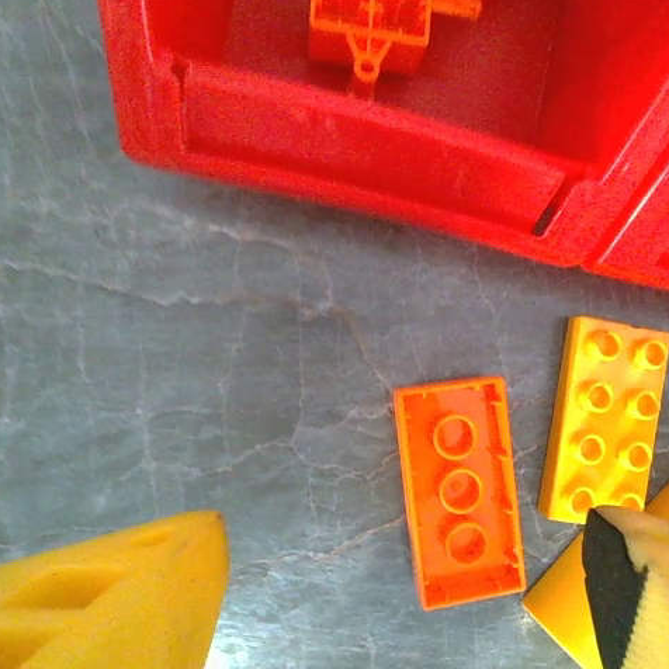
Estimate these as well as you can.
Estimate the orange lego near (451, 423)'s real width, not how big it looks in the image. 33 mm
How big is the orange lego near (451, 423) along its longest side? 63 mm
